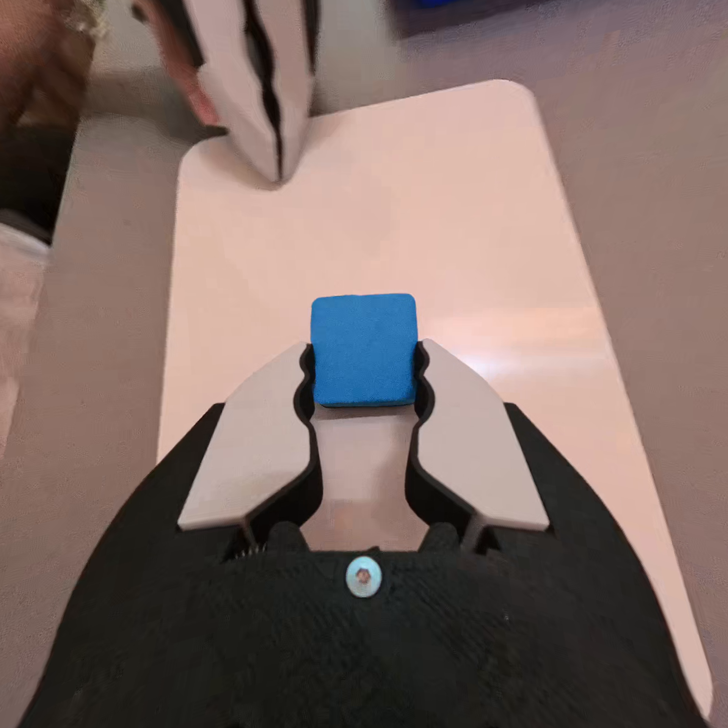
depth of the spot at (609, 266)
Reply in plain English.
15.5 cm from the camera.
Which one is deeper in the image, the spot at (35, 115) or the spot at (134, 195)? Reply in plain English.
The spot at (35, 115) is farther.
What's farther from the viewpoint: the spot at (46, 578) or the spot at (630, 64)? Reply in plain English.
That's the spot at (630, 64).
